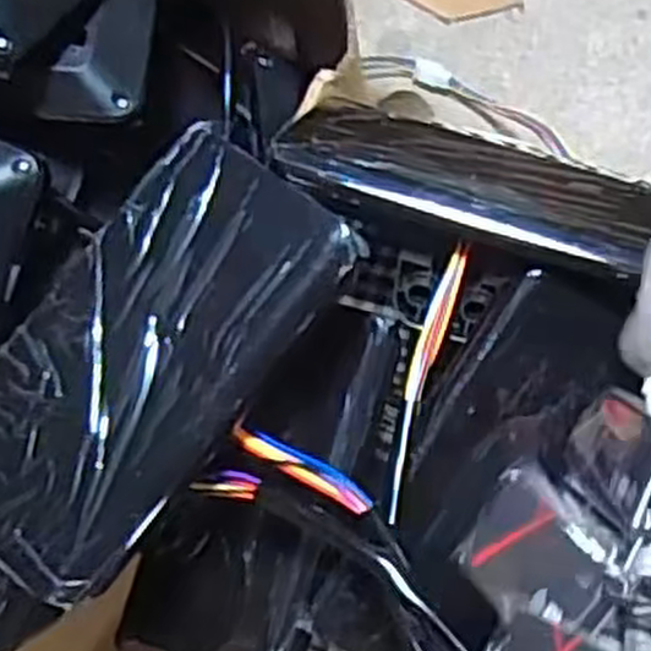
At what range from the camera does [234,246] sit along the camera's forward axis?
0.36 metres

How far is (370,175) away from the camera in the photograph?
1.236 feet

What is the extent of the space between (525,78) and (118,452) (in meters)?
0.68

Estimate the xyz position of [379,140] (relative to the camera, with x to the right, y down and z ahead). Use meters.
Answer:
(0.024, -0.077, 0.406)

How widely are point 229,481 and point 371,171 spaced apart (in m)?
0.13

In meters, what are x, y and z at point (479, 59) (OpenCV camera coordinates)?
(0.147, -0.253, 0.918)

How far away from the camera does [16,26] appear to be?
47.8cm

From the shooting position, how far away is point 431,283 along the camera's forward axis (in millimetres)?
389

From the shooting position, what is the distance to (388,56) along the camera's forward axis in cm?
92.5

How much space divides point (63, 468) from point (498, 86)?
0.67 meters

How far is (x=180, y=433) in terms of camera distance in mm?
346

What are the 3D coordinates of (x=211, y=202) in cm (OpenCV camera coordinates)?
(-4.0, -4.5, 37.2)

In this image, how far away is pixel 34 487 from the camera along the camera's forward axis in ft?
1.17

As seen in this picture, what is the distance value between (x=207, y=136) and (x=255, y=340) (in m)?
0.09

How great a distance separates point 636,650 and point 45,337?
23.7cm

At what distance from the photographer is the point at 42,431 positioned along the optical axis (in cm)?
36.4

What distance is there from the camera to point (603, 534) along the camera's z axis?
0.860 feet
